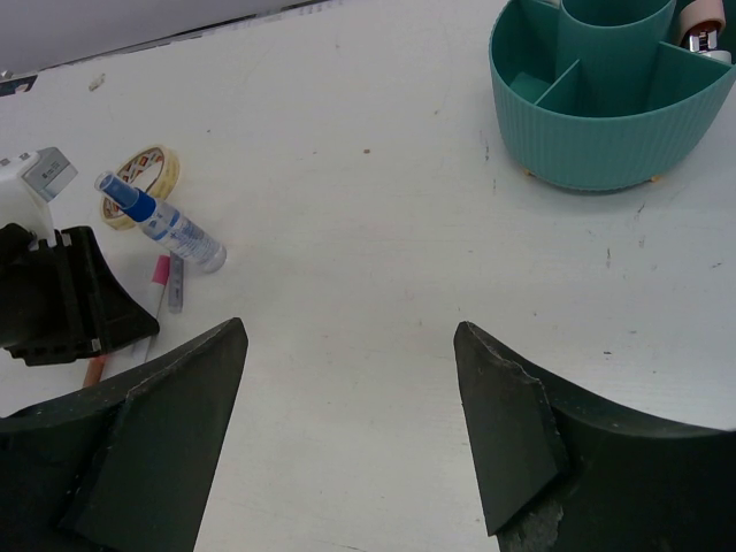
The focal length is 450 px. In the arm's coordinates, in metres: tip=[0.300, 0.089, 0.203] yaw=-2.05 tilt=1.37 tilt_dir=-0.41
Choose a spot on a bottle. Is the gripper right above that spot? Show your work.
Bottle: at (162, 223)
Where the gripper would land: (449, 425)
Gap right in the image: about -0.203 m
Gap up in the image: about 0.152 m
Image right, in the arm's axes = (cos(yaw), sin(yaw)) = (cos(-2.05), sin(-2.05)) = (-0.461, -0.887)
Image up, in the arm's axes = (-sin(yaw), cos(yaw)) = (0.887, -0.461)
Move = gap right * image right + gap up * image up = -0.203 * (-0.461, -0.887) + 0.152 * (0.887, -0.461) = (0.228, 0.110) m
Target = tip + move = (0.300, 0.089) + (0.228, 0.110) = (0.528, 0.199) m
Distance to move = sqrt(0.228^2 + 0.110^2) = 0.253 m
Lined up (within 0.02 m)? 0.253 >= 0.02, so no
